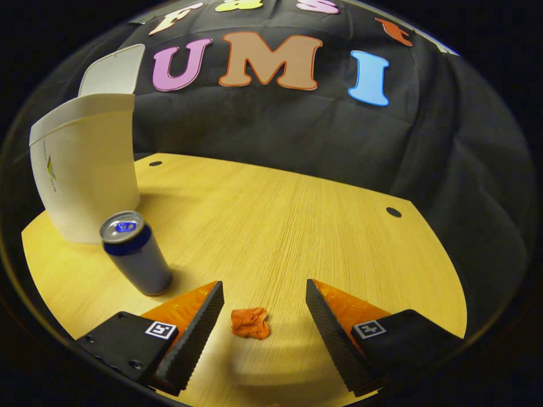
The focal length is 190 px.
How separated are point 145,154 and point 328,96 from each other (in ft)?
2.77

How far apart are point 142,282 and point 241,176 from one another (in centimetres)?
44.4

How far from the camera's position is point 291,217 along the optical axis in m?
0.38

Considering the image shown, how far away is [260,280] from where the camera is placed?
0.23 meters

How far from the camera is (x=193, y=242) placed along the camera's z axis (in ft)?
0.90

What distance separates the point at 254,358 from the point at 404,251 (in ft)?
1.20

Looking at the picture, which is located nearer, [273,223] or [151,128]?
[273,223]

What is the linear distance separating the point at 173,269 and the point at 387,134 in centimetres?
77.6

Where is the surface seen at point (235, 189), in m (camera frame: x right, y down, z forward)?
(-0.089, -0.041, 0.461)

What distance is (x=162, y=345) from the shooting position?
1.80 inches

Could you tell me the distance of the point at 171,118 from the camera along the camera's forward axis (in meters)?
0.64

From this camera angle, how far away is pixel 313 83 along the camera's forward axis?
51.0cm

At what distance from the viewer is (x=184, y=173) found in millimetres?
530

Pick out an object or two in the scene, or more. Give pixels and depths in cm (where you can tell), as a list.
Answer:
- table (273, 225): 34.5 cm
- can (134, 252): 13.5 cm
- paper (249, 322): 16.1 cm
- bin (81, 170)

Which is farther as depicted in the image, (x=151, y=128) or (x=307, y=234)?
(x=151, y=128)

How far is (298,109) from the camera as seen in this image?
576 mm

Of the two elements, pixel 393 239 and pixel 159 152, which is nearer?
pixel 393 239

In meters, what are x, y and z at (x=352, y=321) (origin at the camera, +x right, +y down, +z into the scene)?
(0.048, 0.074, 0.078)
